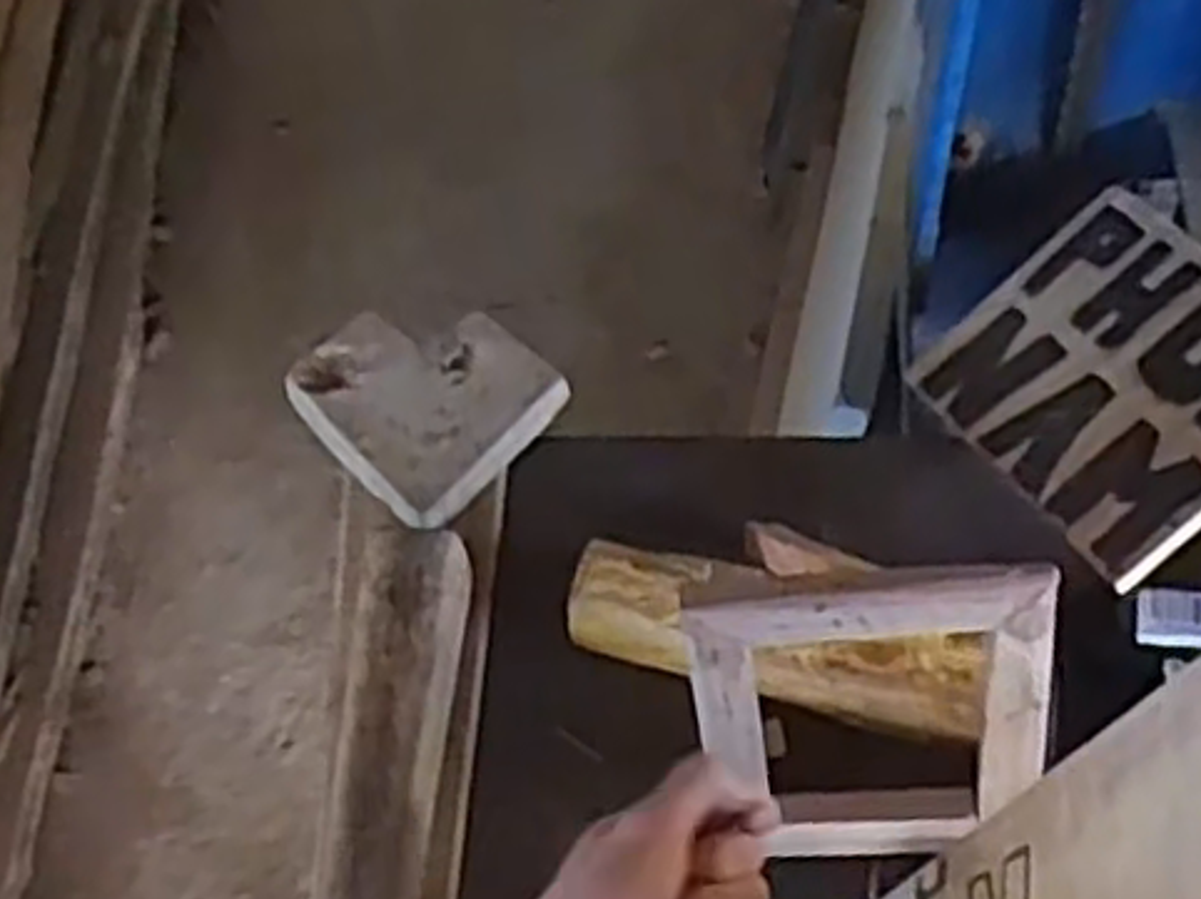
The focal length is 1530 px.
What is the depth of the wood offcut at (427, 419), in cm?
79.8
